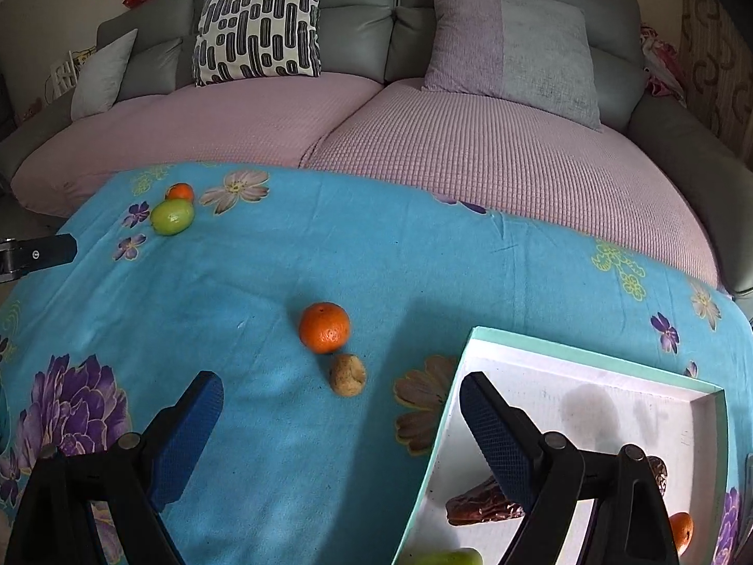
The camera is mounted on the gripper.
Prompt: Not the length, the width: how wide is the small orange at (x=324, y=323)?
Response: Best guess: 3.4 cm.

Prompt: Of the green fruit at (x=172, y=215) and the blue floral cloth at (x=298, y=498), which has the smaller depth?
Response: The blue floral cloth is the nearer one.

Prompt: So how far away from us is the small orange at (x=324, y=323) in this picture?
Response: Looks like 20.4 cm.

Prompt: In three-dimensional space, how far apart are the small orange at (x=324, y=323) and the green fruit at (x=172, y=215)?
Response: Roughly 21.5 cm in a straight line.

